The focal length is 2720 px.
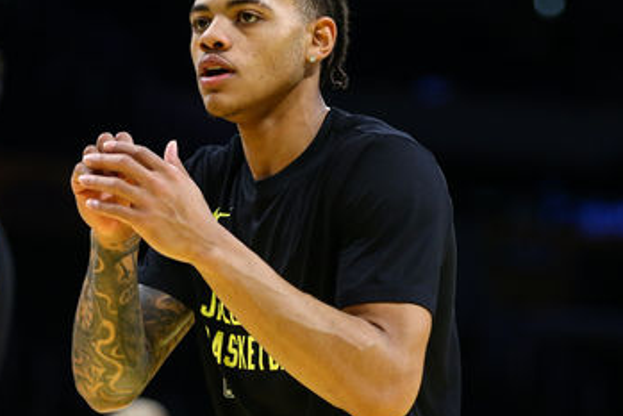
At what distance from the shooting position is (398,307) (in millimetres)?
4289

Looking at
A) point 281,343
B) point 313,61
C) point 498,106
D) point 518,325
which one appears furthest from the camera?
point 498,106

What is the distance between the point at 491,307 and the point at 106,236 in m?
27.9

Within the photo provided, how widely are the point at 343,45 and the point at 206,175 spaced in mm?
377

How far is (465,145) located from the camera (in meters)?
39.1

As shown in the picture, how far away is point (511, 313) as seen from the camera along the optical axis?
32792mm

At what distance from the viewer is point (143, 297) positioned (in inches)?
208

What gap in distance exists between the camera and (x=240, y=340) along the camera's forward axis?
4771 mm

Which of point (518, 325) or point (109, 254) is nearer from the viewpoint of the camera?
point (109, 254)

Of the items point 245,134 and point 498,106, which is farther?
point 498,106

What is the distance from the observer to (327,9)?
198 inches

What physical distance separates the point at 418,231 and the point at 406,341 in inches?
10.9

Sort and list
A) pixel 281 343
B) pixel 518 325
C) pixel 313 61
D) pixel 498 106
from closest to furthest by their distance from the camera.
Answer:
pixel 281 343 < pixel 313 61 < pixel 518 325 < pixel 498 106

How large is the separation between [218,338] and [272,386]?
0.76 feet

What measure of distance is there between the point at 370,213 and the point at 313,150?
42 cm

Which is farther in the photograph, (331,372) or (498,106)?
(498,106)

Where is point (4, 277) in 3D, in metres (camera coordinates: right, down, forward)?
(-0.77, 0.18, 6.87)

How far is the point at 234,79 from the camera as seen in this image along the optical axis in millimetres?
4700

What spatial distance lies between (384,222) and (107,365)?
80cm

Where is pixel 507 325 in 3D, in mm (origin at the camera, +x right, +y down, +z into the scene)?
(2307, 1384, 32027)

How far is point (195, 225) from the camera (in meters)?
4.11

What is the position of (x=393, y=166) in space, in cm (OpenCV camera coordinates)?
(14, -7, 456)

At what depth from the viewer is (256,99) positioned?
4.76 meters
